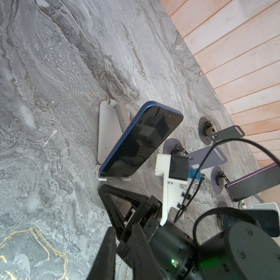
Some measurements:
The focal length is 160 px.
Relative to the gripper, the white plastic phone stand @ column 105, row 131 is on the left.
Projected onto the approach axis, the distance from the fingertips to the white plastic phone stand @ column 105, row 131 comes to 0.21 meters.
